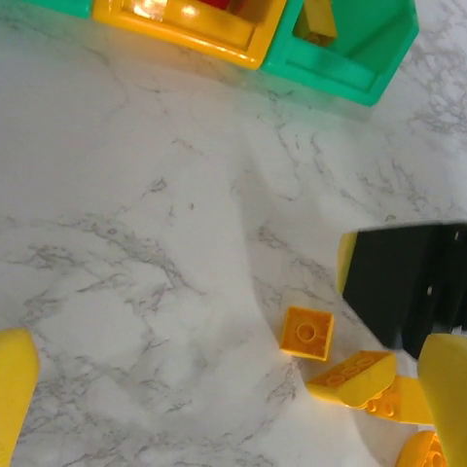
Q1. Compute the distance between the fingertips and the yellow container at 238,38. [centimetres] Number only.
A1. 23.6

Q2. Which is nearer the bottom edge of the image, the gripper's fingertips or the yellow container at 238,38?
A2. the gripper's fingertips

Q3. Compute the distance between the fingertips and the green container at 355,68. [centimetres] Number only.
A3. 28.8

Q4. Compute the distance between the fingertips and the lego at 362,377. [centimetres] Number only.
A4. 20.2

